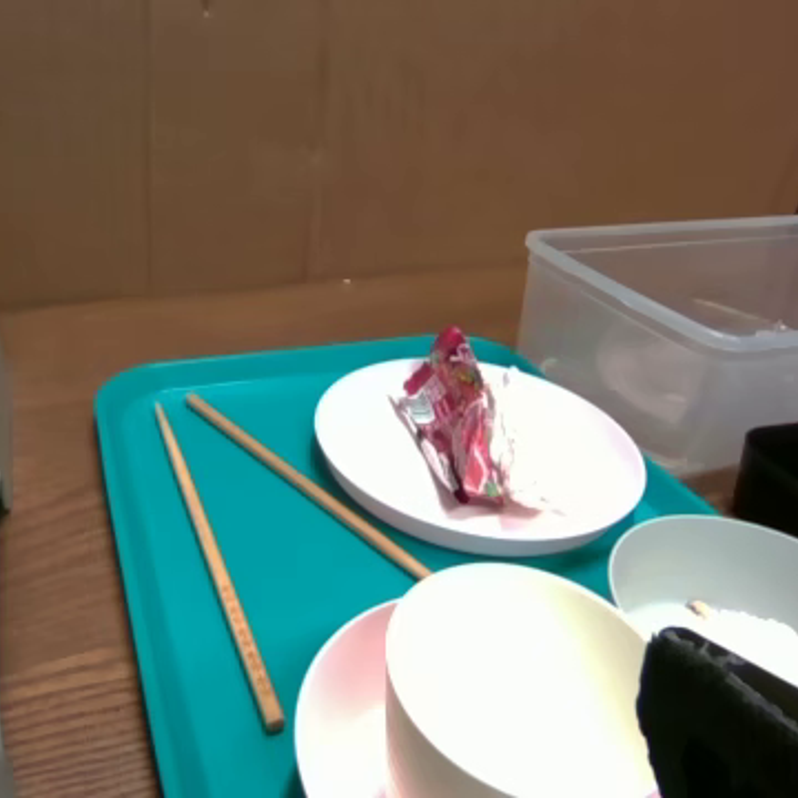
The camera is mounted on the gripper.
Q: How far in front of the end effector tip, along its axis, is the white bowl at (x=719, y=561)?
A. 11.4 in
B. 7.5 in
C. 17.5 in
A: B
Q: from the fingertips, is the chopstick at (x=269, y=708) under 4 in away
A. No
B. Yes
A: A
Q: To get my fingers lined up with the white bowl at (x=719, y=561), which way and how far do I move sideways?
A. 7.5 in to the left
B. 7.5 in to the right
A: B
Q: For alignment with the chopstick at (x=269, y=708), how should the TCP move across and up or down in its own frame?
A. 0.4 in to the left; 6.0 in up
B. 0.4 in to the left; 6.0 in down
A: B
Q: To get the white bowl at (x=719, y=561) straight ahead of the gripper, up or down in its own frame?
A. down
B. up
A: A
